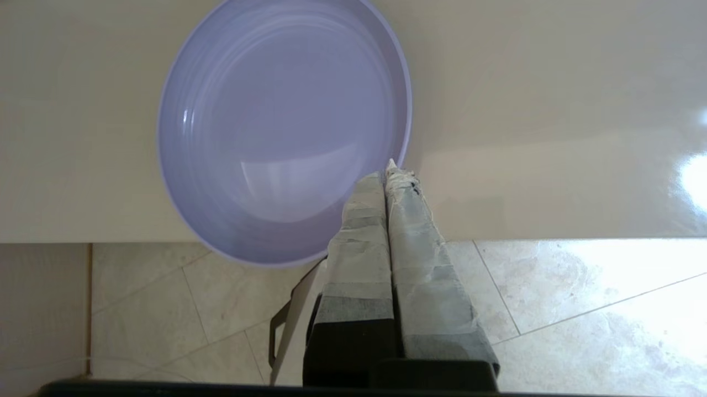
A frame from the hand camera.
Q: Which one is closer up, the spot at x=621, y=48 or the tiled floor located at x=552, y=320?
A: spot at x=621, y=48
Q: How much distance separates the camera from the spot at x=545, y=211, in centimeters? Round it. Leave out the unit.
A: 21
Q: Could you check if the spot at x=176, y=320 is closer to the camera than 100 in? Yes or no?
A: yes
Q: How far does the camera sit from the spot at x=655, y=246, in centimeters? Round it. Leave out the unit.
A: 92
